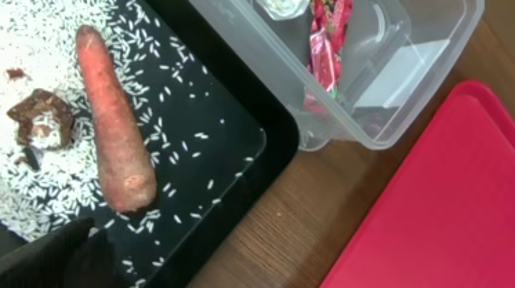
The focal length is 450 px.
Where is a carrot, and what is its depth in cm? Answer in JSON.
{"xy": [127, 182], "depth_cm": 28.3}
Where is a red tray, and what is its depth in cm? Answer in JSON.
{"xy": [435, 266], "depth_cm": 44.5}
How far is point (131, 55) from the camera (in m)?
0.329
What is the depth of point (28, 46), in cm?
29.6
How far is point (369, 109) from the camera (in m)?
0.355
